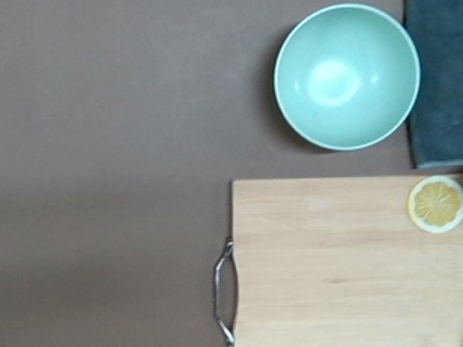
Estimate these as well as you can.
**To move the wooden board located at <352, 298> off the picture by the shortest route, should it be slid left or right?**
right

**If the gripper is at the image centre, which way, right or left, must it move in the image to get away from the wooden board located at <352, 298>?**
left

